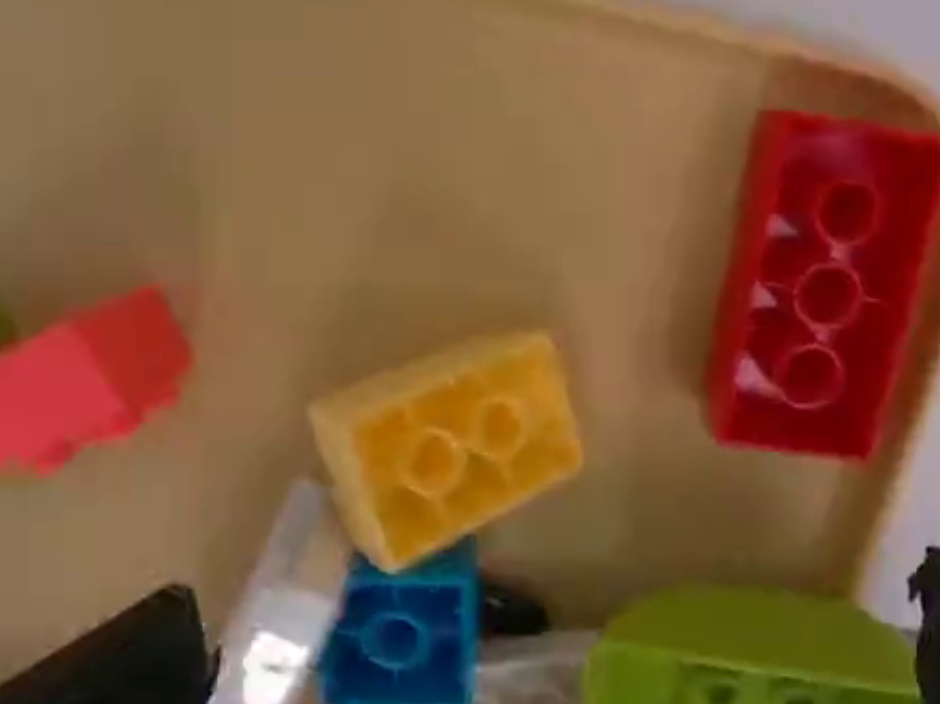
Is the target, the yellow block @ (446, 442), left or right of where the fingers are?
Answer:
left
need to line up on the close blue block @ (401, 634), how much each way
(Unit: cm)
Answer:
left: 3 cm, then down: 6 cm
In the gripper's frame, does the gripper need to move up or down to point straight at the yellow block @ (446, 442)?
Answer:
down
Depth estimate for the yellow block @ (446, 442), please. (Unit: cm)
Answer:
around 17 cm
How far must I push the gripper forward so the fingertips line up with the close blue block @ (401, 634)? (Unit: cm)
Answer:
around 6 cm
